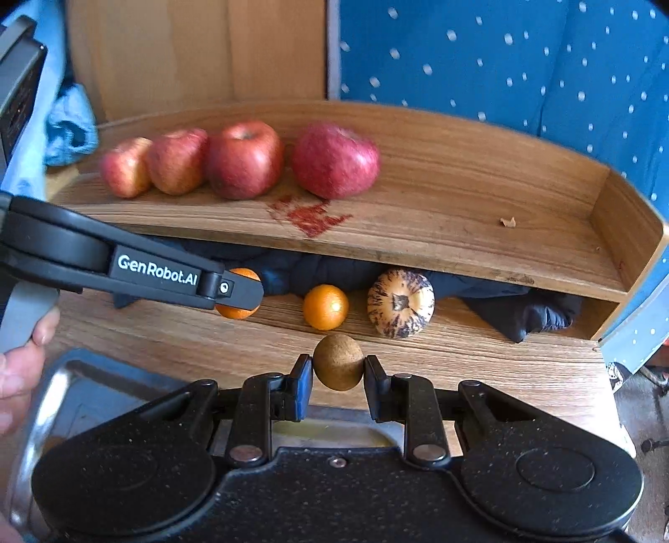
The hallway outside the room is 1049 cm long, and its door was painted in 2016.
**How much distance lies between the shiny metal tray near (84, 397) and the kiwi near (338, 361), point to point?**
8.8 inches

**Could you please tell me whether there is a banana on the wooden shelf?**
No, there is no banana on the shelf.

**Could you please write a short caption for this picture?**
A black gripper holds a round brown item in front of a wooden shelf with fruit.

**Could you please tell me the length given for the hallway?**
1049 cm

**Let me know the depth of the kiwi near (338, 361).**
5.0 inches

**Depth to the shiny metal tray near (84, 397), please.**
7.1 inches

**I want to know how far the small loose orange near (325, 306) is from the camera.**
8.9 inches

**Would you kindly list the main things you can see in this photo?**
I can see several red fruits, small orange fruits, a speckled round object, a brown round fruit, a metal tray, a wooden shelf, dark fabric, a blue dotted cloth and black grippers.

